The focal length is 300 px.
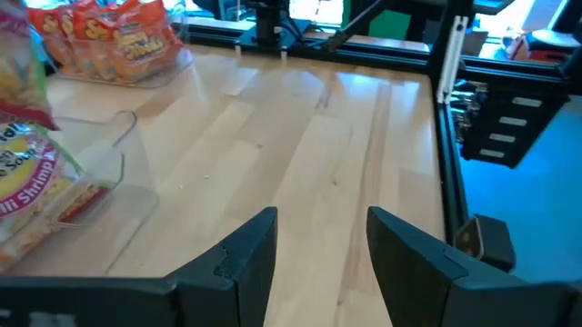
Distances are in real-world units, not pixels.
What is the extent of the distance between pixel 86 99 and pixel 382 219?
58.6 centimetres

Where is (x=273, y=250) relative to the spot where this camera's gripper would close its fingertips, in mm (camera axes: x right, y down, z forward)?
(-17, 7, -16)

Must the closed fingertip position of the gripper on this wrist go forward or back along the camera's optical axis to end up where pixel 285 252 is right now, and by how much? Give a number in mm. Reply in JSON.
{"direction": "forward", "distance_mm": 190}

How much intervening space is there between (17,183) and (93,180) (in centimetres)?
7.4

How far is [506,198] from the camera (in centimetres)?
151.5

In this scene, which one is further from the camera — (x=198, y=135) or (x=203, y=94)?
(x=203, y=94)

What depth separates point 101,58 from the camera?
1.726 ft

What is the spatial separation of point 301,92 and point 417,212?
301mm

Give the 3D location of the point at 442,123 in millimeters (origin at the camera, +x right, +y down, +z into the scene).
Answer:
(236, -68, 465)

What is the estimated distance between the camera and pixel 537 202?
59.07 inches

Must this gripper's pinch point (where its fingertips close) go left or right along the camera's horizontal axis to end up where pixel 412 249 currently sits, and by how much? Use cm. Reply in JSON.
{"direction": "right", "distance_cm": 1.9}

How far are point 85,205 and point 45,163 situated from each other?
0.207 feet

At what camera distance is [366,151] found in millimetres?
418

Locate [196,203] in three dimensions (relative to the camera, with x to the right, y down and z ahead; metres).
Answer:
(-0.113, 0.044, 0.343)

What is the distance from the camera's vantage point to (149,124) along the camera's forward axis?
0.456 metres

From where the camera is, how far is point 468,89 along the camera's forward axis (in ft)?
1.951

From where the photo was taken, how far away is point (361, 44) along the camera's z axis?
25.77 inches

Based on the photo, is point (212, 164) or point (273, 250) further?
point (212, 164)

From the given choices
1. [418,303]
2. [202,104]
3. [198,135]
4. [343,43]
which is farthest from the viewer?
[343,43]

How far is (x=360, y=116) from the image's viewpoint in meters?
0.482

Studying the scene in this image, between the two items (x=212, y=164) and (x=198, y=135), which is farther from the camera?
(x=198, y=135)

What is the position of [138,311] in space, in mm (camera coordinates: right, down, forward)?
(-19, 18, 36)

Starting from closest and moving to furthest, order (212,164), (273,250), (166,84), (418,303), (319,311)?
(418,303) → (273,250) → (319,311) → (212,164) → (166,84)

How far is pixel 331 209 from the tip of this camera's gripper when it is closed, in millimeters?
236

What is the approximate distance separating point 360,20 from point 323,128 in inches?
10.29

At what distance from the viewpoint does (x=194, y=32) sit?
0.716 m

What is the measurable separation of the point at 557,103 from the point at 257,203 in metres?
0.600
